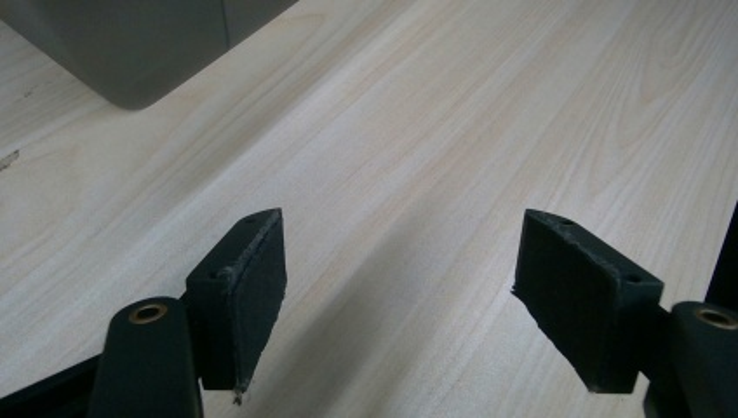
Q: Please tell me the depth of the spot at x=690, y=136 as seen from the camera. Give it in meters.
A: around 0.218 meters
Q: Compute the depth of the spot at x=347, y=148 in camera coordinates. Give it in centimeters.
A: around 17.5 centimeters
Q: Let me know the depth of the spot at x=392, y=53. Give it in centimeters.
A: around 20.1 centimeters
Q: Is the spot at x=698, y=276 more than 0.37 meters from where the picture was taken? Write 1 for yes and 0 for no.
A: 0
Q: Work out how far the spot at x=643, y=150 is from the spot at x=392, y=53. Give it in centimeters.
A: around 14.8 centimeters
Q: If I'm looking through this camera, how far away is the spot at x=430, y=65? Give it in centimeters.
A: around 20.3 centimeters
